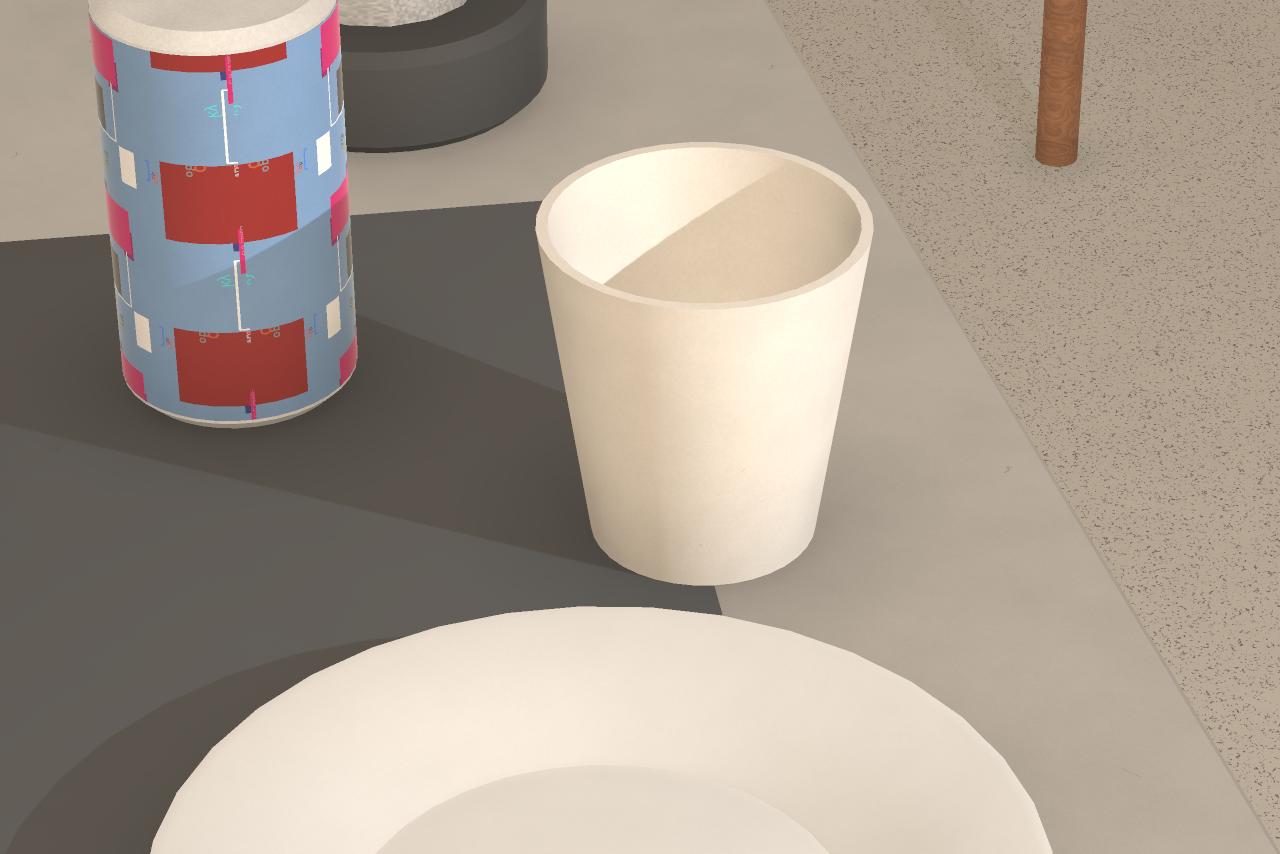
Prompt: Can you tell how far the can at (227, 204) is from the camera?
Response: ~98.3cm

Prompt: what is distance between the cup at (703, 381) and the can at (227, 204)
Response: ~14.9cm

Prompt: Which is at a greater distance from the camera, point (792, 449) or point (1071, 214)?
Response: Point (1071, 214)

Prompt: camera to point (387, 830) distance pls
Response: ~87.0cm

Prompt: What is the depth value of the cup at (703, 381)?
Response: ~91.6cm

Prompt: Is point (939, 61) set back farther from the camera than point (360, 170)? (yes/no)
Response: Yes

